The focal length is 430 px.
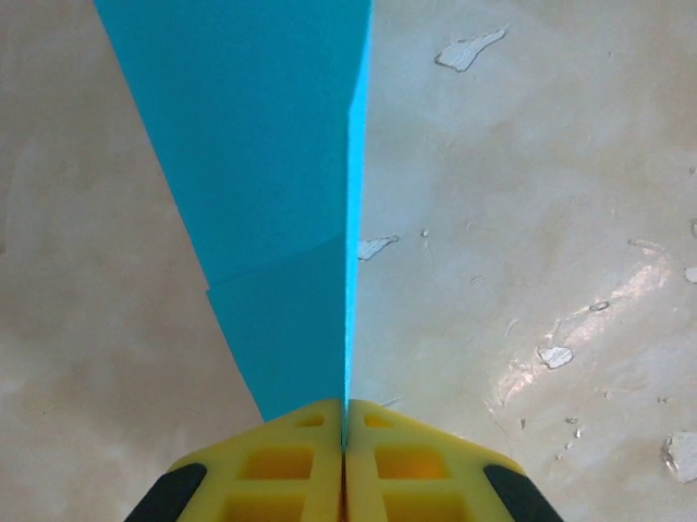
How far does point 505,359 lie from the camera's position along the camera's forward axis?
10.9cm

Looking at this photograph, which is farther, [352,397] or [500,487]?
[352,397]

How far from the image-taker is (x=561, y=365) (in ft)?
0.354

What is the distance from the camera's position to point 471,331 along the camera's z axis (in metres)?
0.110

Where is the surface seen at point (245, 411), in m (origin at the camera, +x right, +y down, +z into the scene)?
(-0.027, 0.041, 0.119)

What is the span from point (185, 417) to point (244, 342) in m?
0.029

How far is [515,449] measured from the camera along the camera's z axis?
0.366 feet

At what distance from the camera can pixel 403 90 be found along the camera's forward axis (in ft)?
0.345

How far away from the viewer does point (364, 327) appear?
113 millimetres

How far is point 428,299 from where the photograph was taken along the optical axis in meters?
0.110

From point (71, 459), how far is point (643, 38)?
0.190m

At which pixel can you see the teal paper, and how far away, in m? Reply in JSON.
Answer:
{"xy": [261, 163], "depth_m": 0.111}

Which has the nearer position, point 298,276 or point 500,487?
point 500,487

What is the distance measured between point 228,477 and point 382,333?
5.9cm

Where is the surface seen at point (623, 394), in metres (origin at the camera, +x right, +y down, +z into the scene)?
(0.071, 0.033, 0.107)

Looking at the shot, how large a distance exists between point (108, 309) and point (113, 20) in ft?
0.255

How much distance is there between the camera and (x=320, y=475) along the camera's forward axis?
62 millimetres
